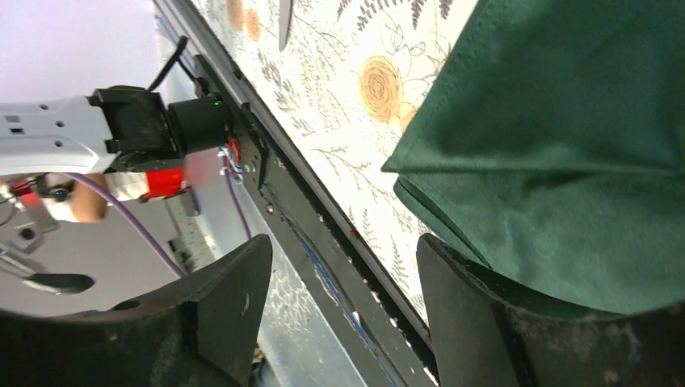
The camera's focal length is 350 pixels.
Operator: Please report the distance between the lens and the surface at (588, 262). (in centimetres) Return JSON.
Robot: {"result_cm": 14.2}
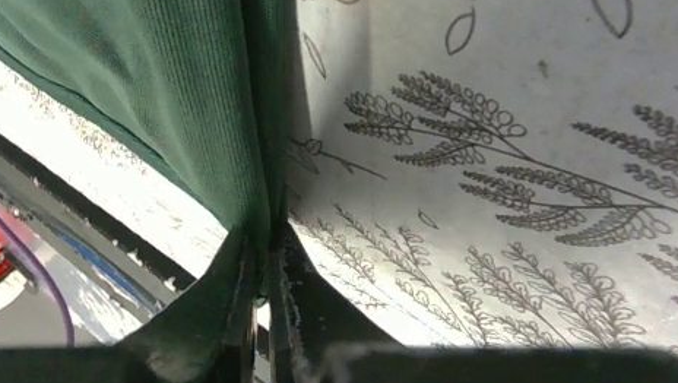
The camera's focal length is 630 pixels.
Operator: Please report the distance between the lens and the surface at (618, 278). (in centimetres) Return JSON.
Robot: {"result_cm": 9.6}
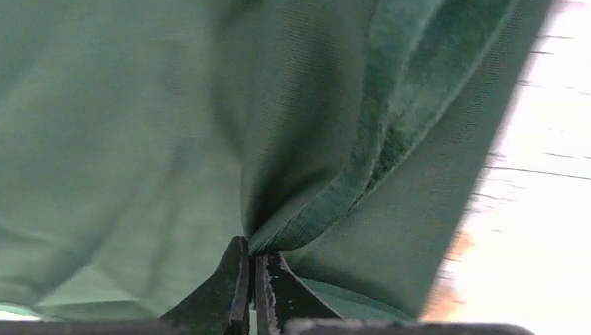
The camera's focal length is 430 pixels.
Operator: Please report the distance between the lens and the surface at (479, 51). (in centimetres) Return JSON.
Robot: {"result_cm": 12.5}
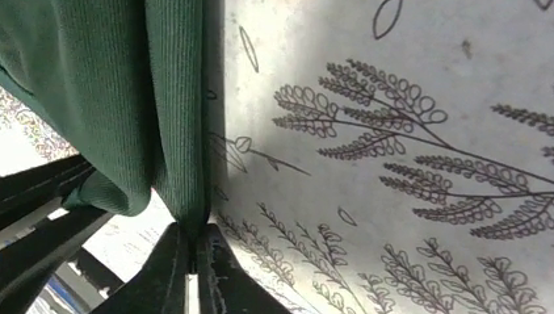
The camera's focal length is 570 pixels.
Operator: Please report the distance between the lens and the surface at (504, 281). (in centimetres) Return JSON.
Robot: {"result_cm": 9.3}
